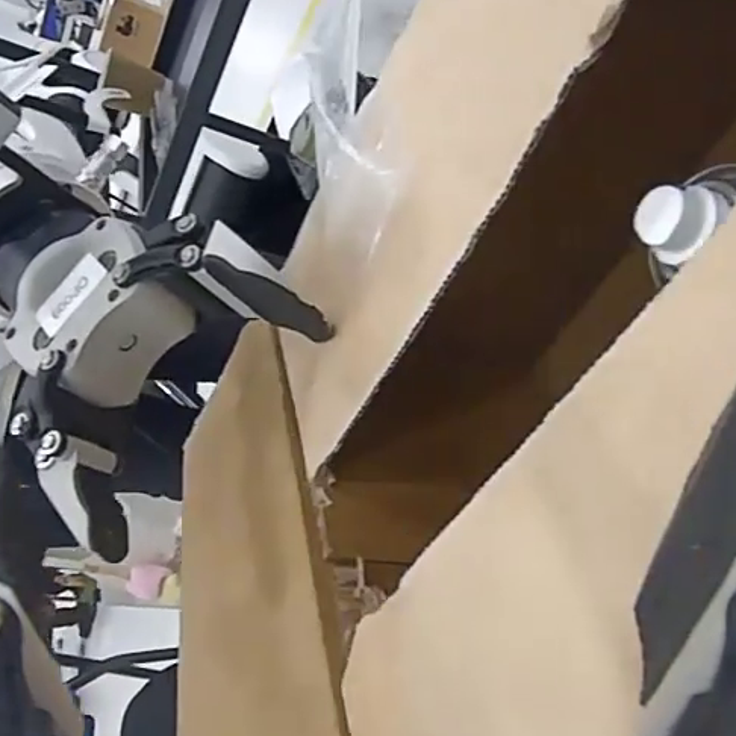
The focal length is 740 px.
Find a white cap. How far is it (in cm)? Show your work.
Pixel: (677, 220)
Endpoints: (651, 250), (700, 185)
Size in pixels = √((700 - 651)² + (250 - 185)²) = 81 px
Actual size ≈ 2.2 cm
Distance from the camera = focal length × actual size / size in pixels = 740 × 2.2 / 81 = 20.1 cm
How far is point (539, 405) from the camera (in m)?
0.38
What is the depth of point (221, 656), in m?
0.29
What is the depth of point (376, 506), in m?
0.28
